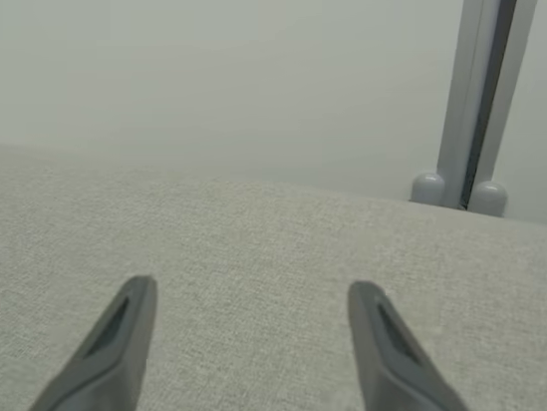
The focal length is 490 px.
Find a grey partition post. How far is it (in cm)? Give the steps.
Location: (477, 63)
Edges: (456, 50), (519, 65)
Span in pixels = sqrt((519 - 456)^2 + (65 - 50)^2) = 65 px
True span: about 6.5 cm
Distance = focal length * true span / span in pixels = 490 * 6.5 / 65 = 49.0 cm
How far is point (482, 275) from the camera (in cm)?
27.0
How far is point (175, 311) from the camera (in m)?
0.258
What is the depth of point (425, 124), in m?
0.569
